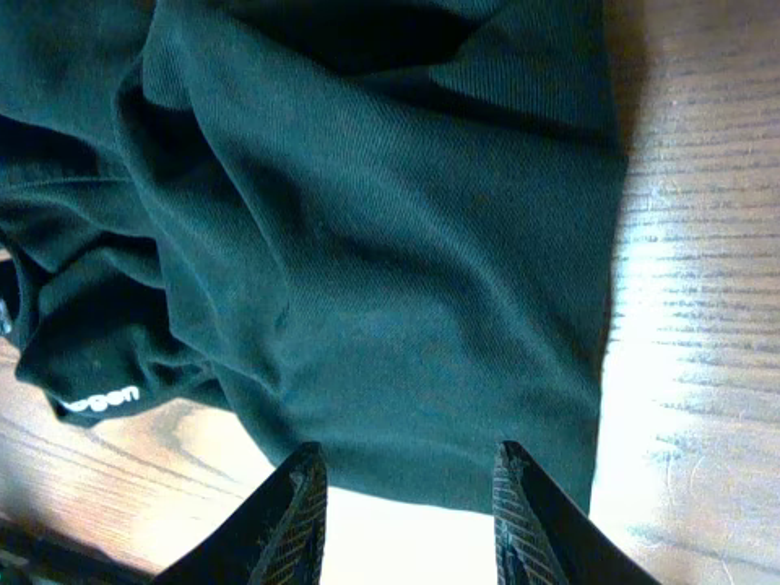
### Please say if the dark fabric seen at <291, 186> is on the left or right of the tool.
left

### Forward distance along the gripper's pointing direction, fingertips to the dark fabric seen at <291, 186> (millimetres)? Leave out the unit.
85

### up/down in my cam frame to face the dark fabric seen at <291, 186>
up

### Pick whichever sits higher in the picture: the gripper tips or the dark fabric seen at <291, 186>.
the dark fabric seen at <291, 186>

